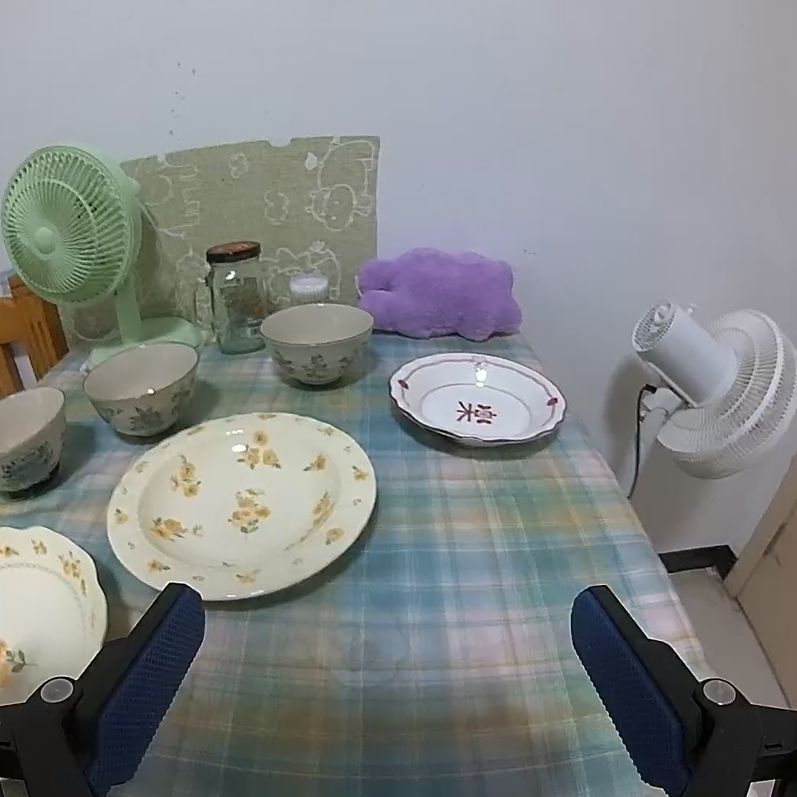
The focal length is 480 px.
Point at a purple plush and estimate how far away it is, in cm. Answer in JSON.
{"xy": [422, 293], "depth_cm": 62.1}
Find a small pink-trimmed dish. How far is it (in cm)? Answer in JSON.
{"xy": [474, 398], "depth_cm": 50.7}
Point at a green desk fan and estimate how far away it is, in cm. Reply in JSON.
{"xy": [71, 222], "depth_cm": 39.8}
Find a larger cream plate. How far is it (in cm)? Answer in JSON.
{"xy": [244, 504], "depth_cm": 37.0}
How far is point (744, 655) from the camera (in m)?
0.941
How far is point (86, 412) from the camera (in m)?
0.493
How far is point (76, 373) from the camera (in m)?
0.581
